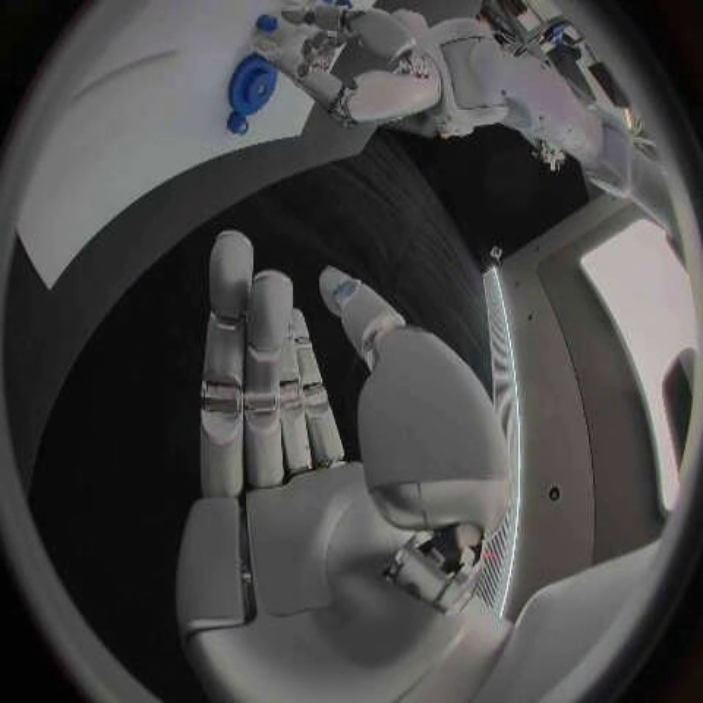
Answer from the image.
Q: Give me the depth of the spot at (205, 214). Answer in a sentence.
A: In this image, the depth of the spot at (205, 214) is roughly 0.215 m.
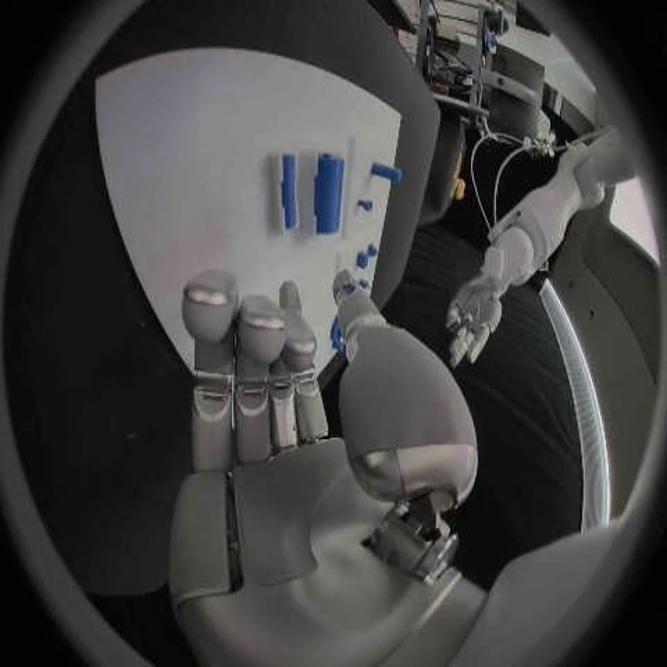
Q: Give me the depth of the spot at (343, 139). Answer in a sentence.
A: In this image, the depth of the spot at (343, 139) is roughly 0.163 m.
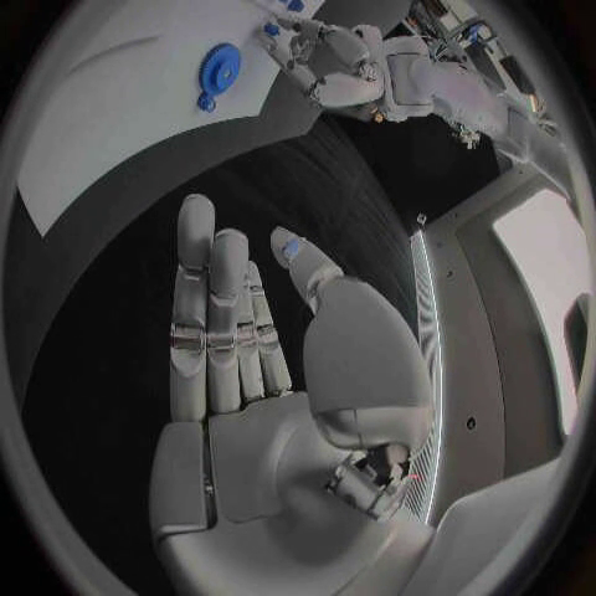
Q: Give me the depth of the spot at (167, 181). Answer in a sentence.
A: In this image, the depth of the spot at (167, 181) is roughly 0.197 m.
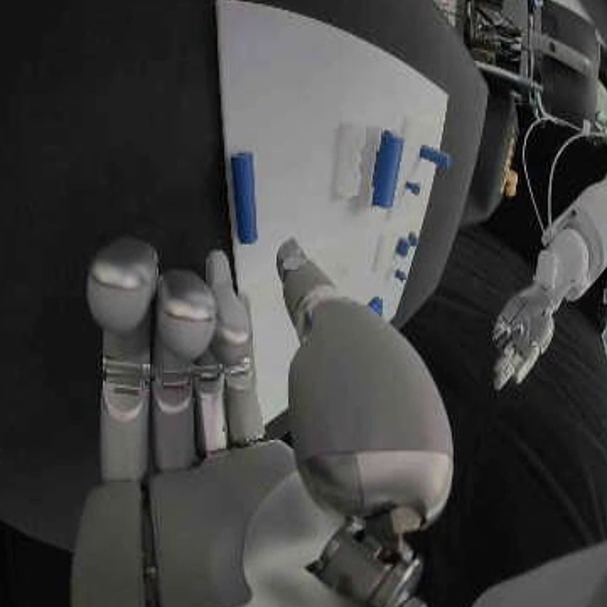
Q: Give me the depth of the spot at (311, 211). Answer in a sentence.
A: In this image, the depth of the spot at (311, 211) is roughly 0.198 m.
